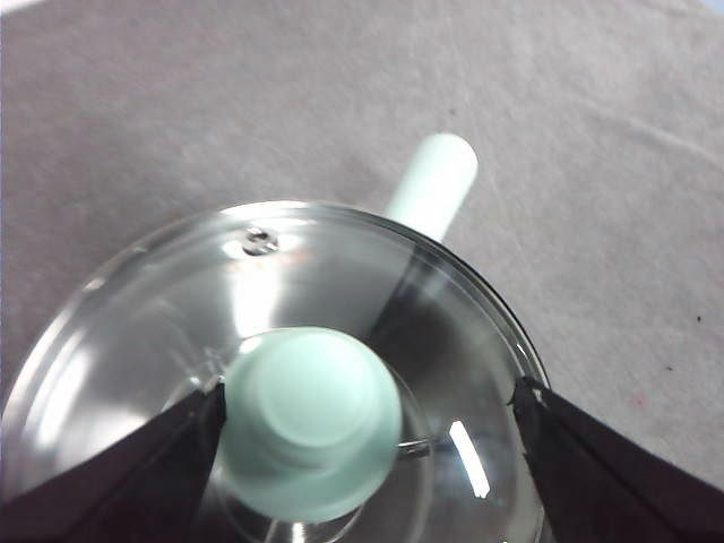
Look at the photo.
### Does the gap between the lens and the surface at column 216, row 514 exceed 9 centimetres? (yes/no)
Yes

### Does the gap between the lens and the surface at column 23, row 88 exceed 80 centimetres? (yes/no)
No

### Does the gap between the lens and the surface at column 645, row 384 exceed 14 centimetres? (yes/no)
Yes

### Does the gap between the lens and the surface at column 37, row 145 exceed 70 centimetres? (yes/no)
No

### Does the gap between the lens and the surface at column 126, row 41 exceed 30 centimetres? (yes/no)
Yes

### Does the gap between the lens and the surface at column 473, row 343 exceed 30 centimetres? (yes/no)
No

